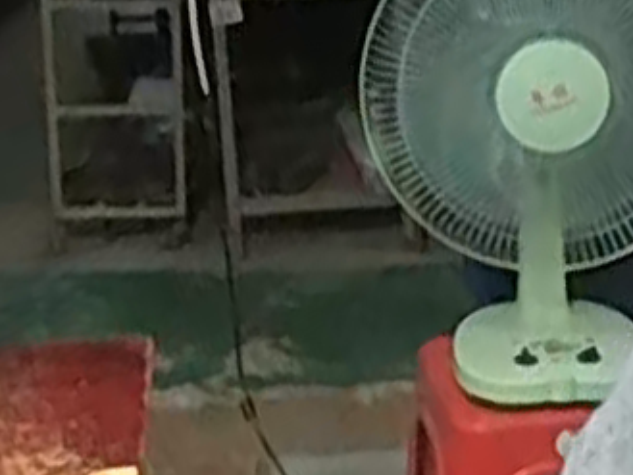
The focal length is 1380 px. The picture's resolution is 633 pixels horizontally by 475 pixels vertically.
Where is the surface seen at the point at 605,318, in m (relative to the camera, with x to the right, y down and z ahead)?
(0.375, 0.105, 1.782)

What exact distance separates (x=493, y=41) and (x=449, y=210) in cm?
22.3

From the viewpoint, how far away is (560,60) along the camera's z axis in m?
1.471

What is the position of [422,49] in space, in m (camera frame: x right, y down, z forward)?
(0.115, -0.205, 1.492)

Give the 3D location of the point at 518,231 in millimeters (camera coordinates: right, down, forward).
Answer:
(242, -7, 1642)

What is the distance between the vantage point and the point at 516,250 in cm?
166.4

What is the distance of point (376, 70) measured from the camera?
149.4 centimetres

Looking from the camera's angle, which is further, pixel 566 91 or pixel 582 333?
pixel 582 333

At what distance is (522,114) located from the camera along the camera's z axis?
1.447 metres

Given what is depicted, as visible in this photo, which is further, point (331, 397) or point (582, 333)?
point (331, 397)

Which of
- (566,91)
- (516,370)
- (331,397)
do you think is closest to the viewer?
(566,91)

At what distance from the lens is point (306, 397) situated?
2.634 metres

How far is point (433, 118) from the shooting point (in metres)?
1.532

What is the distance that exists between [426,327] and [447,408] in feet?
4.133

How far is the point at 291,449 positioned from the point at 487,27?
1.168m

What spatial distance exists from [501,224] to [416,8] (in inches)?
11.80

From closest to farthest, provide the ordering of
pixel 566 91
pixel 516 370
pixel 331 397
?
pixel 566 91
pixel 516 370
pixel 331 397

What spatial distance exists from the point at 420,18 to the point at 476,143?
6.81 inches

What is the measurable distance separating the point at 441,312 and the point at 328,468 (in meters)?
0.590

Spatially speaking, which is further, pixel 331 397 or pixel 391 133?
pixel 331 397

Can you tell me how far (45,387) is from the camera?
3.034 ft

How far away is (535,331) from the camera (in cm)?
172.2

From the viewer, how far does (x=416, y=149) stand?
5.065 feet
